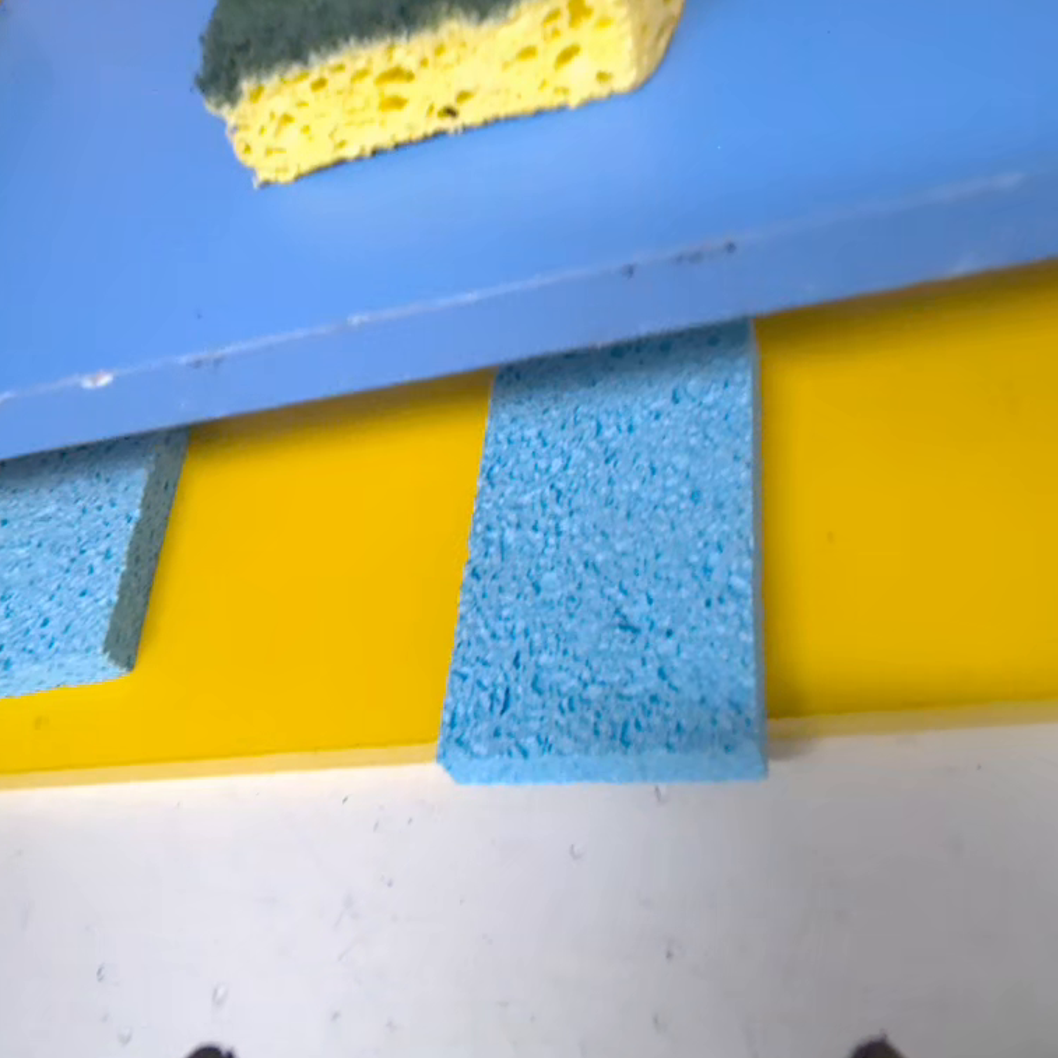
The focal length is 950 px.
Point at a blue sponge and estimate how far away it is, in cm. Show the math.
Location: (604, 654)
Endpoints: (470, 557), (757, 551)
Size in pixels = √((757 − 470)² + (557 − 551)²) = 287 px
Actual size ≈ 7.4 cm
Depth = focal length × actual size ÷ size in pixels = 950 × 7.4 ÷ 287 = 24.5 cm
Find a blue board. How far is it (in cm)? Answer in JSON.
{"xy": [1005, 55], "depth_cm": 11.3}
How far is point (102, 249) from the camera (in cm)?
15.6
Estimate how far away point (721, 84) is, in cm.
12.6
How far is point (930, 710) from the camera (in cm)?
21.1
